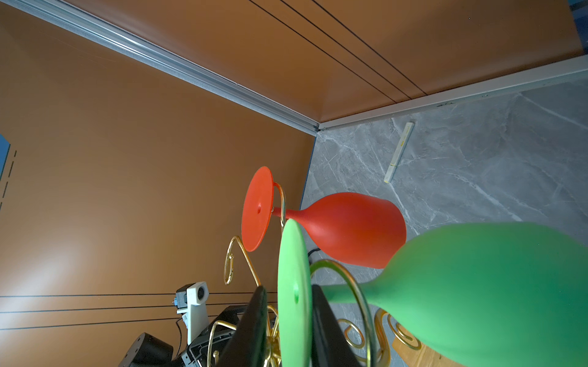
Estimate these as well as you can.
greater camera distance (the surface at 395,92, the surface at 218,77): the surface at 218,77
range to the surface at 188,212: 643mm
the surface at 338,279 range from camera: 528mm
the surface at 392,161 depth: 461mm
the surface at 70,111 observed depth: 505mm
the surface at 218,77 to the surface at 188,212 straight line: 400mm
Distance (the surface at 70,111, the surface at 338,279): 773mm
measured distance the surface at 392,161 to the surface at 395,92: 155mm
